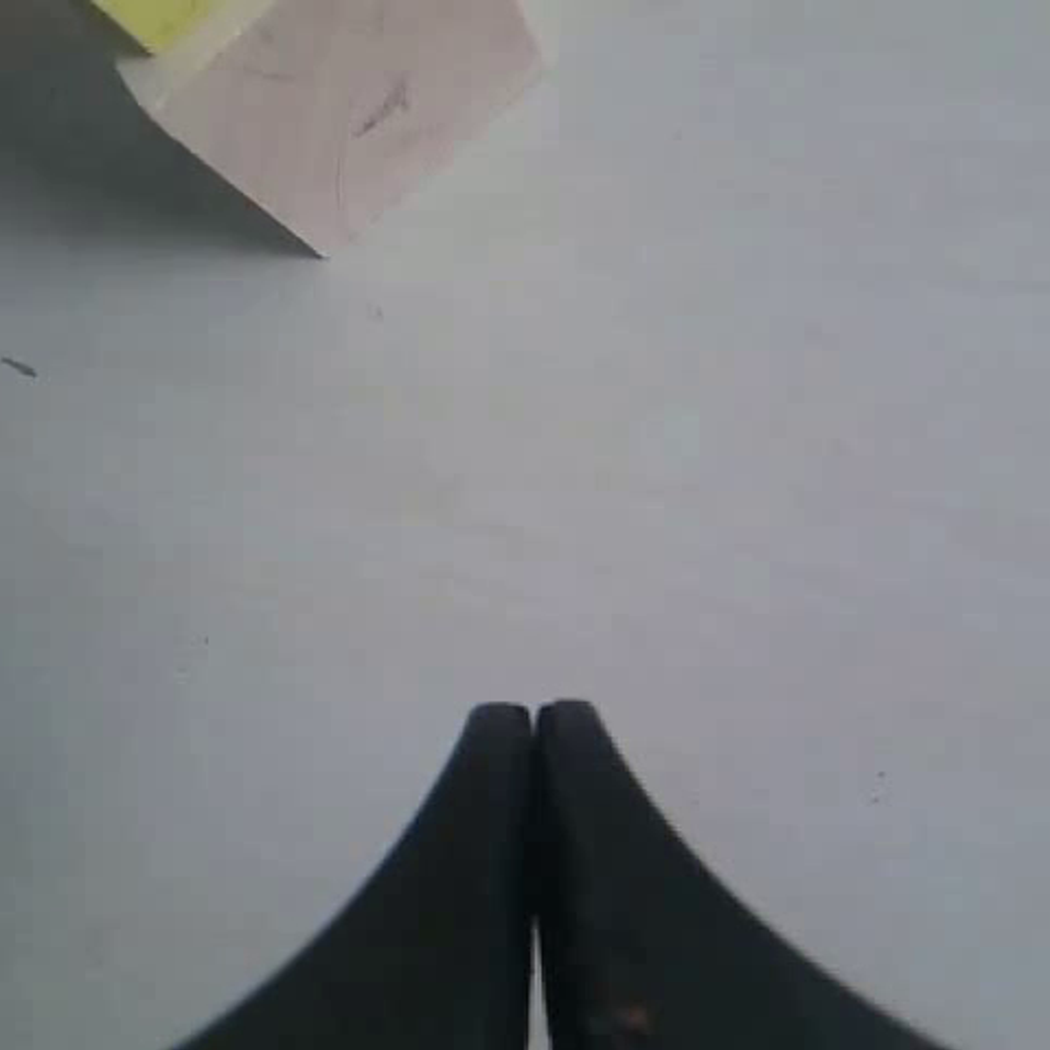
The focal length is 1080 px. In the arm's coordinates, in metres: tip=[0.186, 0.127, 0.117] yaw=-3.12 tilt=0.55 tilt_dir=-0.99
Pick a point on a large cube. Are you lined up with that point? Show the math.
Large cube: pixel (360, 99)
Going straight down, the gripper lands at: (695, 692)
Offset right in the picture ~ -0.074 m
Offset up in the picture ~ 0.136 m
Picture right, in the arm's axes = (cos(yaw), sin(yaw)) = (cos(-3.12), sin(-3.12)) = (-1.000, -0.022)
Picture up, in the arm's axes = (-sin(yaw), cos(yaw)) = (0.022, -1.000)
Move = offset right * picture right + offset up * picture up = -0.074 * (-1.000, -0.022) + 0.136 * (0.022, -1.000) = (0.077, -0.134) m
New position = tip + move = (0.186, 0.127) + (0.077, -0.134) = (0.263, -0.007) m
Length of the move = sqrt(0.077**2 + (-0.134)**2) = 0.155 m
Lined up (within 0.02 m)? 0.155 >= 0.02, so no
